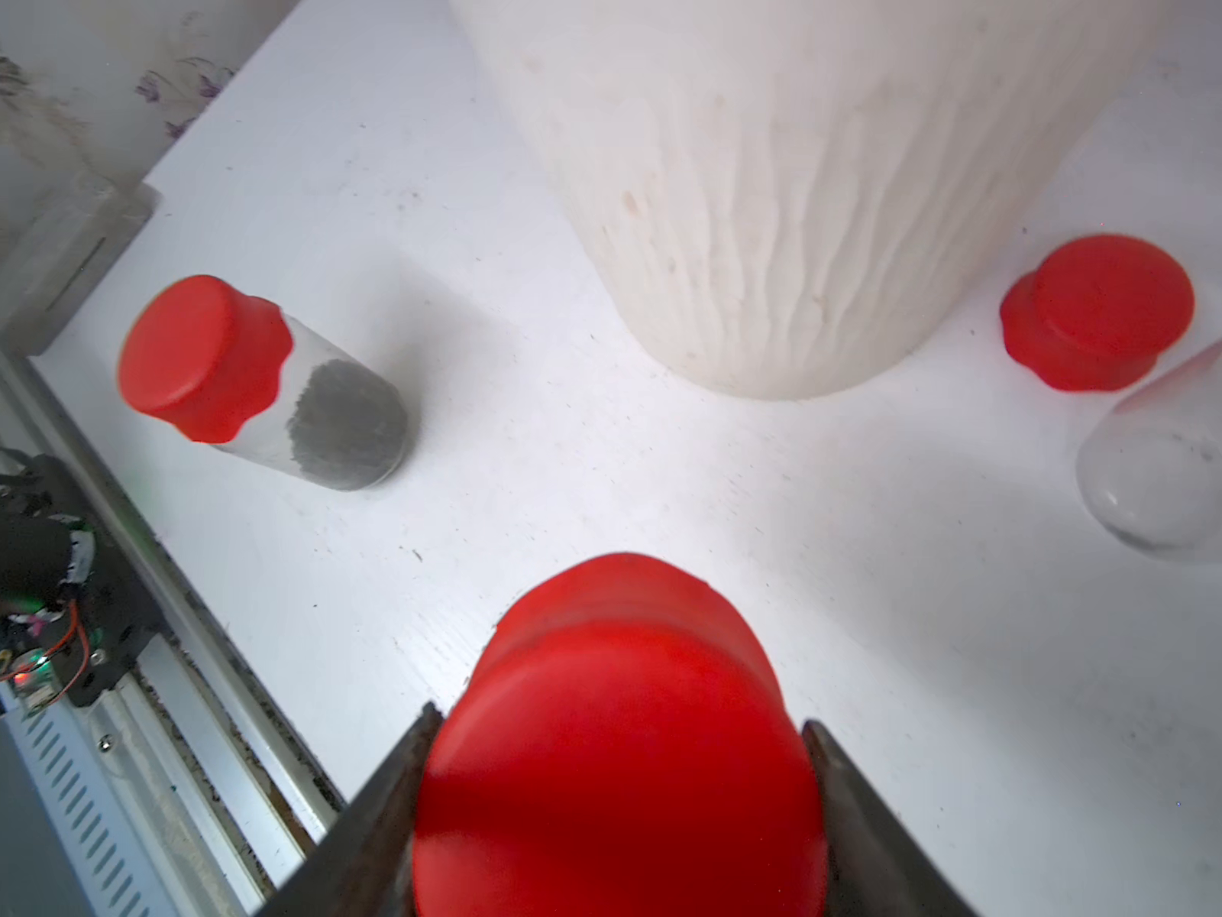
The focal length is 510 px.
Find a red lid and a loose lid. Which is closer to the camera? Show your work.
Red lid: pixel (621, 754), depth ≈ 7.4 cm
Loose lid: pixel (1097, 314), depth ≈ 24.2 cm
Depths: 7.4 < 24.2
Answer: red lid
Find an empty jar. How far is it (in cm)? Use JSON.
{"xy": [1220, 445], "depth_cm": 17.3}
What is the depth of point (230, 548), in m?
0.353
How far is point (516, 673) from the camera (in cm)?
7.6
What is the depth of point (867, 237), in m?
0.161
